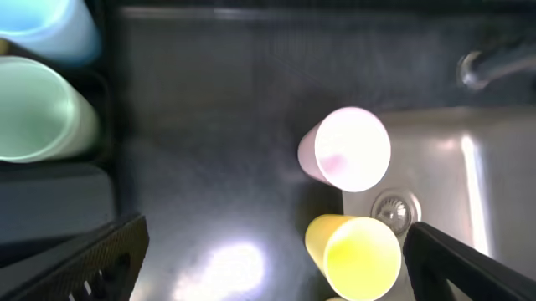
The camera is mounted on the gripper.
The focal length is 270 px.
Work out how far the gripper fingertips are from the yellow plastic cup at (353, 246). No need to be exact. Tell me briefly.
Estimated at 220 mm.
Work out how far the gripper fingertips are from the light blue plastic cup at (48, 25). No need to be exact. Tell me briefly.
Estimated at 219 mm.
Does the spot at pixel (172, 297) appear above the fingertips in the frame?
No.
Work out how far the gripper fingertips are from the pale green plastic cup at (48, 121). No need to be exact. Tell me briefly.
Estimated at 221 mm.
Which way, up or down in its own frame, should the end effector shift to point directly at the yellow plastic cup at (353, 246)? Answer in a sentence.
Move the gripper down.
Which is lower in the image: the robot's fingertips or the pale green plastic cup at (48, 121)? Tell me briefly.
The robot's fingertips are lower in the image.
